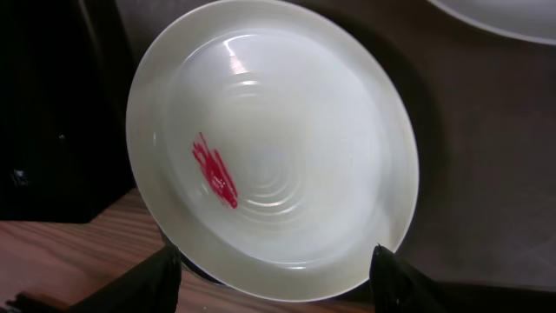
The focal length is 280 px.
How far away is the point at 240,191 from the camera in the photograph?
0.198m

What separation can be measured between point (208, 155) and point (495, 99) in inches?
6.53

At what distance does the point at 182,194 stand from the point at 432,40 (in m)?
0.190

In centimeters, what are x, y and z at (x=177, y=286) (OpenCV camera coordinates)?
(-3.3, 4.4, 9.4)

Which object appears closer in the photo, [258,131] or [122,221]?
[258,131]

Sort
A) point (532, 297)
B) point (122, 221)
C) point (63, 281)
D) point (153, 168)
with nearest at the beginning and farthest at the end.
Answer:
point (532, 297)
point (153, 168)
point (122, 221)
point (63, 281)

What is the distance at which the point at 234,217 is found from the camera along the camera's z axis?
20.7 cm

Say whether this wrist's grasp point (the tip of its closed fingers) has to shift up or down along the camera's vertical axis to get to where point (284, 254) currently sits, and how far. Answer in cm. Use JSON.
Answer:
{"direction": "down", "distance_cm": 3.6}

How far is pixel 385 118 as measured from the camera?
0.140 meters

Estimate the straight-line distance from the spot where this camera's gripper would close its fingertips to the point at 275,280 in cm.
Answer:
11.7

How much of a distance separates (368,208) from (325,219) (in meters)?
0.029

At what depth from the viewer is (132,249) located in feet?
0.921

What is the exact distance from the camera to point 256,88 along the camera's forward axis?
0.168 m

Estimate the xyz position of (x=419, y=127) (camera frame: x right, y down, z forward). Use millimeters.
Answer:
(73, -14, 143)

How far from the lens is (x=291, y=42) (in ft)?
0.490

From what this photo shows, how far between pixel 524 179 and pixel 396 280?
10.6 cm

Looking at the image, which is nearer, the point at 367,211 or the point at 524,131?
the point at 524,131

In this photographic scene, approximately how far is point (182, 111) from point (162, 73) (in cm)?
2.8

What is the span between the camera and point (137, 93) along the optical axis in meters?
0.183

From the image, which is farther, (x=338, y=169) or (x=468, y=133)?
(x=338, y=169)

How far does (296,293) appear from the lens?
7.36 inches

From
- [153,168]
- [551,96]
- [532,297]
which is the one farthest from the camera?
[153,168]

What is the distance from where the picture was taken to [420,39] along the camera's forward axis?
131 millimetres

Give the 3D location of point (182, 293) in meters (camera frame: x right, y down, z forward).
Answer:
(-0.090, 0.134, 0.271)

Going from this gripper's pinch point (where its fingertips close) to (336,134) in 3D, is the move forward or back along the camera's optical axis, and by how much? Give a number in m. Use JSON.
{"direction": "forward", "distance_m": 0.064}

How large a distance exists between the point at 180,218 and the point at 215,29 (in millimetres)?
140

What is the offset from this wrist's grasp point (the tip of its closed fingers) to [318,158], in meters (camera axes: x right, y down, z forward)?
(0.026, -0.033, 0.073)
